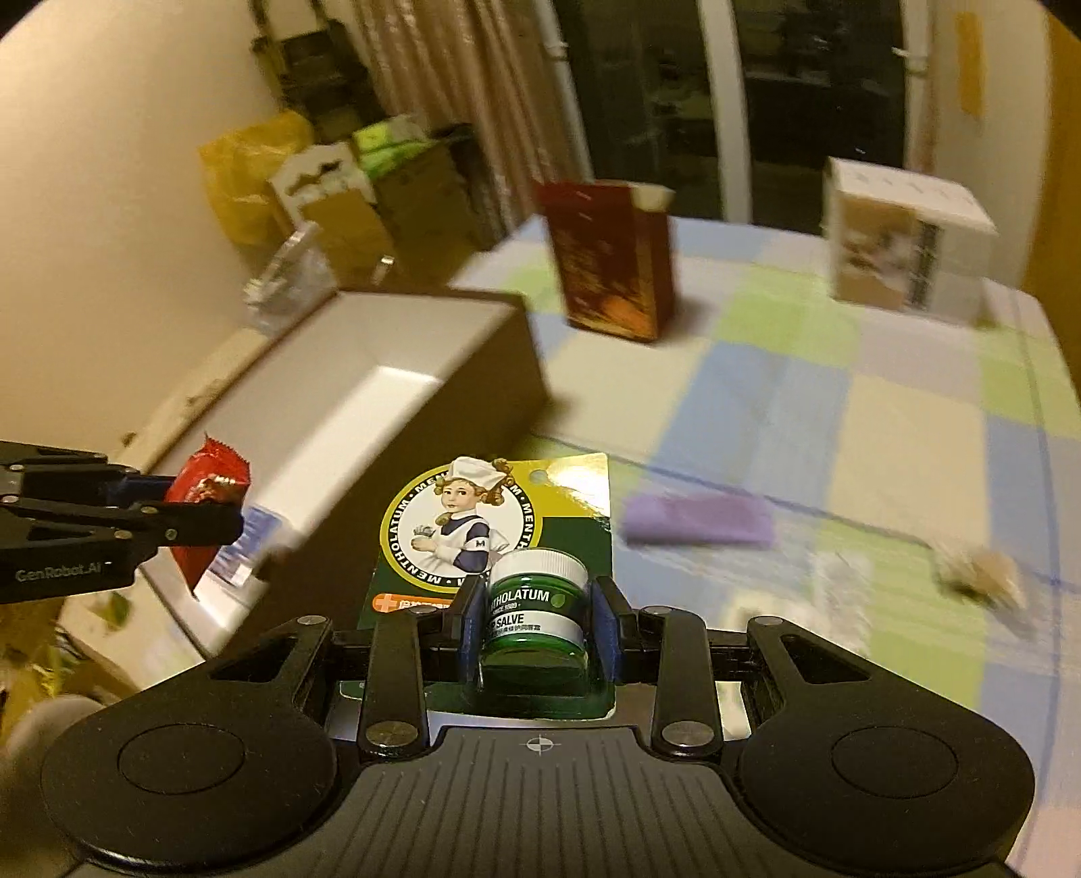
[request] In the real world, how wide is the hard little salve jar at <538, 589>?
A. 8.5 centimetres
B. 4.4 centimetres
C. 1.2 centimetres
D. 2.3 centimetres
[reply] D
[request] Depth estimate for the hard little salve jar at <538, 589>, please.
A. 21.7 centimetres
B. 11.7 centimetres
[reply] B
